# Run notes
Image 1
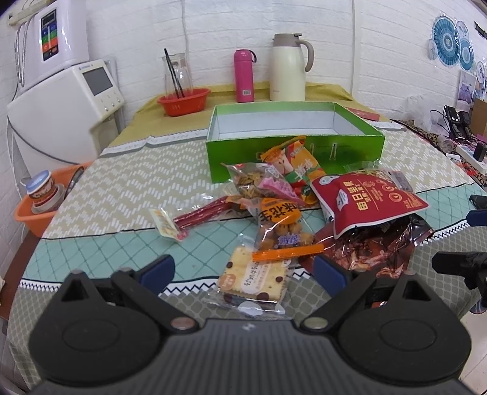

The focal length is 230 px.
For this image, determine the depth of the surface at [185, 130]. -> Its depth is about 54.6 centimeters.
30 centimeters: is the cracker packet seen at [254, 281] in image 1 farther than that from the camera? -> no
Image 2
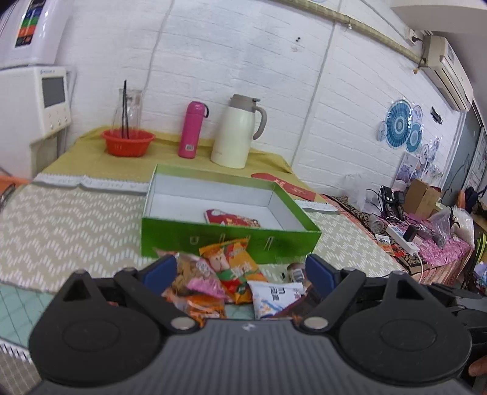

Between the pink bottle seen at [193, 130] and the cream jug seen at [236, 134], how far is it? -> About 14.8 centimeters apart.
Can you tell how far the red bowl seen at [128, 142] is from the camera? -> Close to 57.2 centimeters.
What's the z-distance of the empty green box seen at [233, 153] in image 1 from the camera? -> Close to 31.4 centimeters.
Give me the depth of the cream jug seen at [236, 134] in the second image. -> The camera is 75.1 centimeters from the cream jug seen at [236, 134] in the second image.
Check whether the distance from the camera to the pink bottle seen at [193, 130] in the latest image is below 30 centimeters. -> no
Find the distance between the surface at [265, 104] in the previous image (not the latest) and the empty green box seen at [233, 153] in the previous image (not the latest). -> It's about 21.9 centimeters.
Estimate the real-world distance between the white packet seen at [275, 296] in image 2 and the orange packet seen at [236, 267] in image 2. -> They're about 6.8 centimeters apart.
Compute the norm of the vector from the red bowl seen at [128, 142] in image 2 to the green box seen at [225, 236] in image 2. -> roughly 46.9 centimeters
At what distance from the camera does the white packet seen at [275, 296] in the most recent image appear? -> I'd say 26.5 centimeters.
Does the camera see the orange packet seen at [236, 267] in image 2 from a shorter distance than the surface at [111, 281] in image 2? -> no
